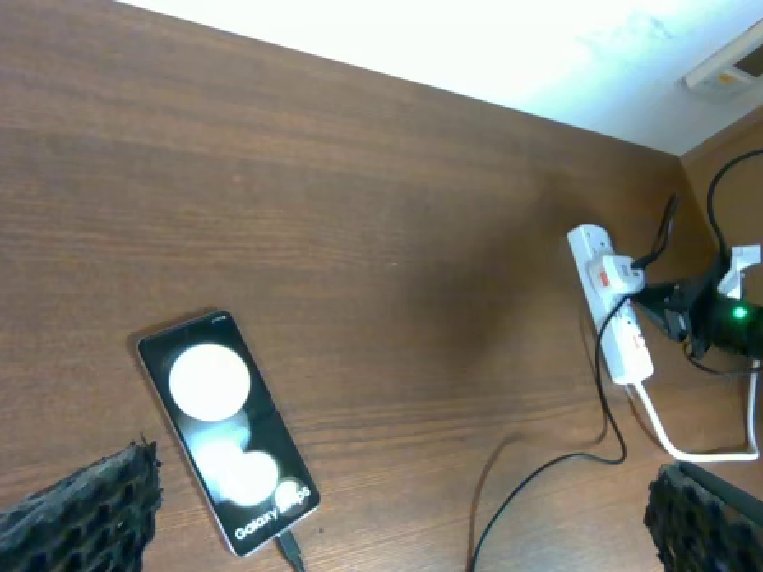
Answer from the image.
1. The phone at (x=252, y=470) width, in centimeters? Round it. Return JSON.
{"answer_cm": 7}
